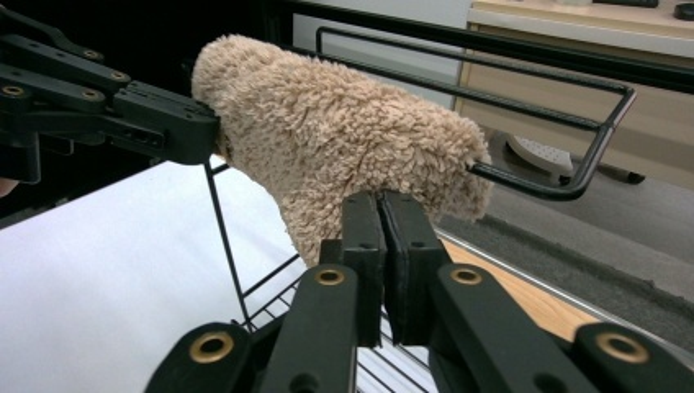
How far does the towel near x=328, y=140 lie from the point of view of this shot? ~12.7 cm
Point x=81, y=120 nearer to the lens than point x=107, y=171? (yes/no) Yes
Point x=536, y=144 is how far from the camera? ~167.6 cm
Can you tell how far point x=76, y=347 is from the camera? ~33.5 cm
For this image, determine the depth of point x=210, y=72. ~16.5 cm
